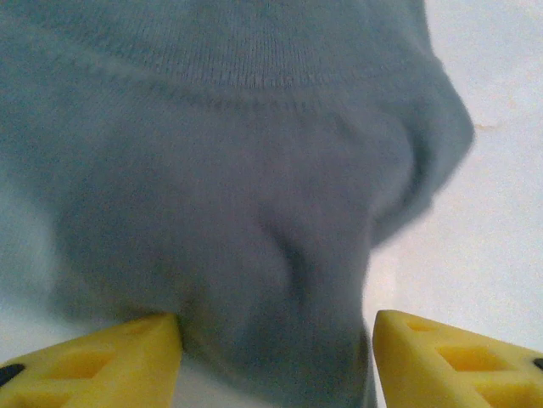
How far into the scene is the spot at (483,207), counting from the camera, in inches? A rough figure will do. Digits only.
6
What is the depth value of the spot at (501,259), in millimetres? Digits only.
163
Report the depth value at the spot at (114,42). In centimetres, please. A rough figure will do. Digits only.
11
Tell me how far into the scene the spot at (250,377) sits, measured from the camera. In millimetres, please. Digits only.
100
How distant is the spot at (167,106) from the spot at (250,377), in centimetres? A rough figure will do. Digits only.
9
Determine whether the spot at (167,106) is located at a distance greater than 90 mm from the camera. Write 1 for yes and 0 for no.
1
